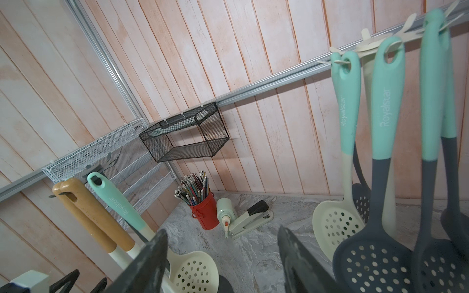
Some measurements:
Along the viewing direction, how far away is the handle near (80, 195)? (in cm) 22.0cm
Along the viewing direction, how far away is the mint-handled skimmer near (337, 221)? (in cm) 29.8cm
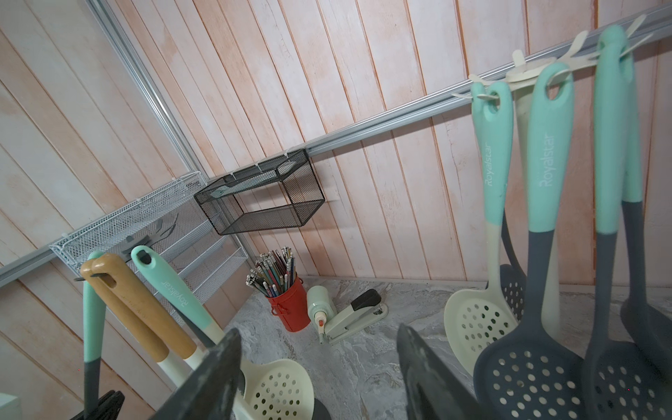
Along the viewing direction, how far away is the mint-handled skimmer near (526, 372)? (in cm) 23.9cm
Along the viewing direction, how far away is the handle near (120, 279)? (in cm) 22.1cm
